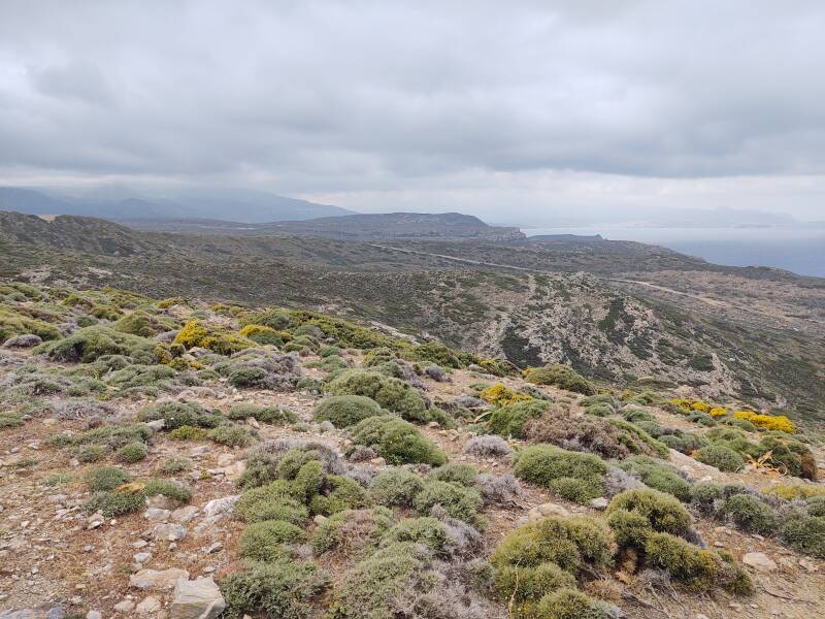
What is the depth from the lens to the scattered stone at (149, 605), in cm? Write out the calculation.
Edges: (135, 610), (160, 601)
Actual span across the line of sight ~ 25.7 cm
Span in pixels = sqrt((160 - 135)**2 + (610 - 601)**2) = 27 px
Focal length ~ 430 px
Distance = focal length * actual span / span in pixels = 430 * 25.7 / 27 = 409.3 cm
